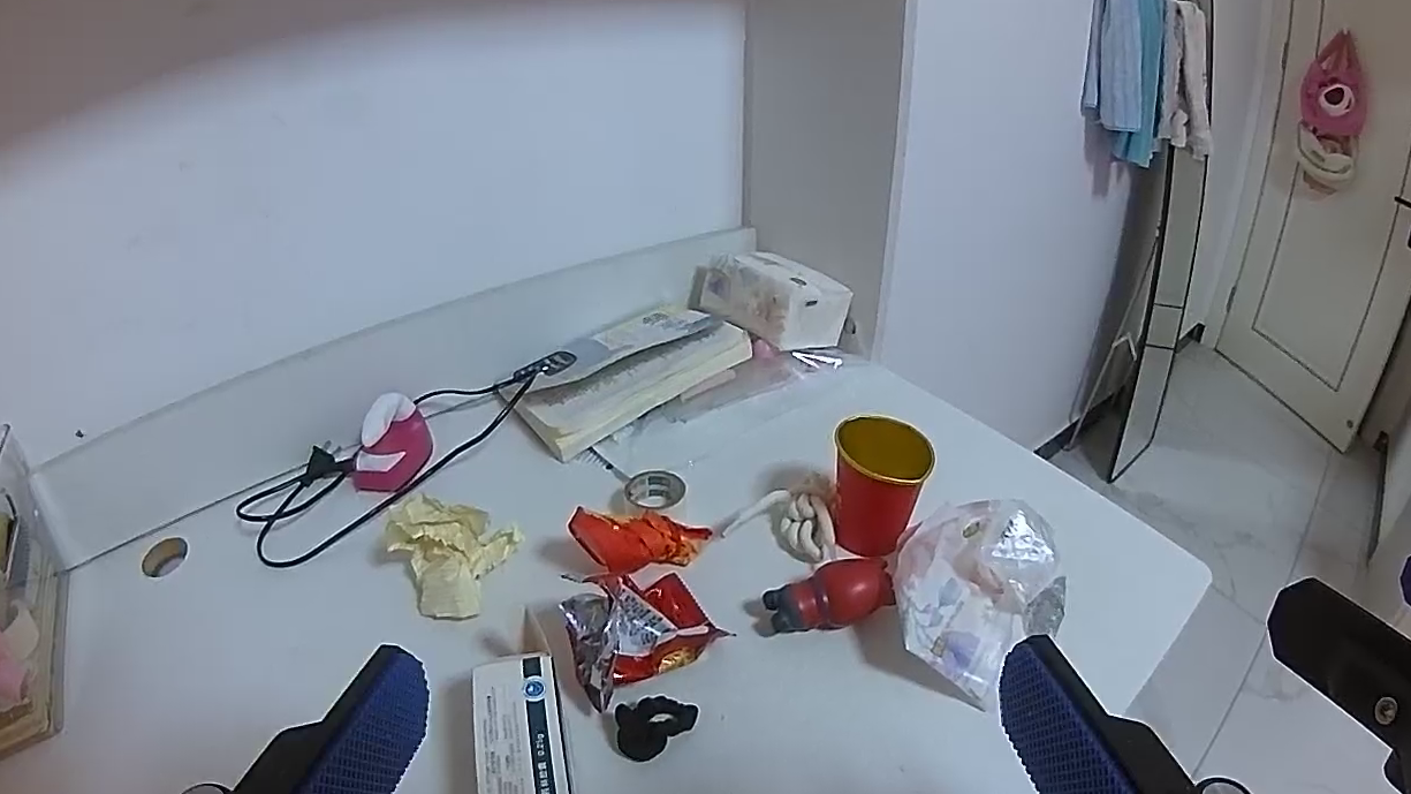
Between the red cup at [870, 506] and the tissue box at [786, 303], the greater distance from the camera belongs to the tissue box.
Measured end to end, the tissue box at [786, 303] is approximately 0.157m.
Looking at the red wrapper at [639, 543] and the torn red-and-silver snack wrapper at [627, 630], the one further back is the red wrapper.
